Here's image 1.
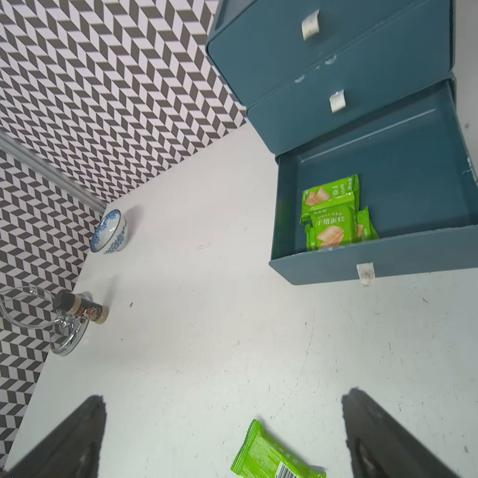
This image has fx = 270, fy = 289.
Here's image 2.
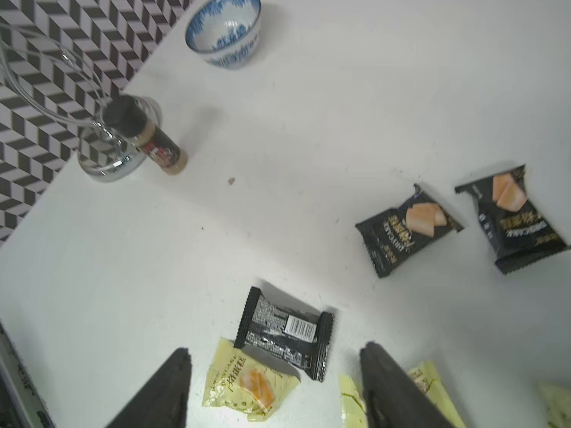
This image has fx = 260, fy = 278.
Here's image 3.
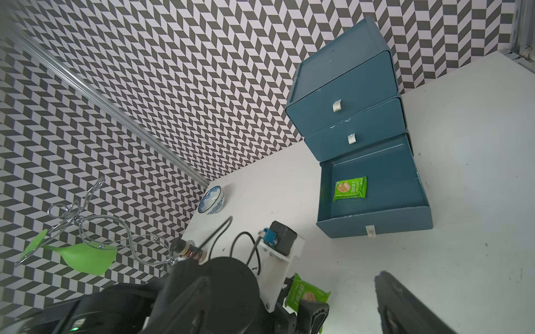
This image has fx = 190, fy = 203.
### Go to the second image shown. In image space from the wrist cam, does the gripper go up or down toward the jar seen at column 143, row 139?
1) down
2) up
2)

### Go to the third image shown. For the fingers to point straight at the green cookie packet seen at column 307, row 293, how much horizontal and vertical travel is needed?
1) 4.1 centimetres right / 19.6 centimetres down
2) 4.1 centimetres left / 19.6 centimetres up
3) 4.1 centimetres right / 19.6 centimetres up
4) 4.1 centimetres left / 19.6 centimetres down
1)

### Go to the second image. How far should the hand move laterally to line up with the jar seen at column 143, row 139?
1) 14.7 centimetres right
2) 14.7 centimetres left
2)

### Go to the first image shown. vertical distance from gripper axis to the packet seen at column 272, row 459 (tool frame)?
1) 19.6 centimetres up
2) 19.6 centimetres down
2)

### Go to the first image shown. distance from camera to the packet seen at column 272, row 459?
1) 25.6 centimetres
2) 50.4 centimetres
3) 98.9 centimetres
1)

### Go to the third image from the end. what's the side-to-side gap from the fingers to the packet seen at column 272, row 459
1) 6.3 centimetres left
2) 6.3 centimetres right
2)

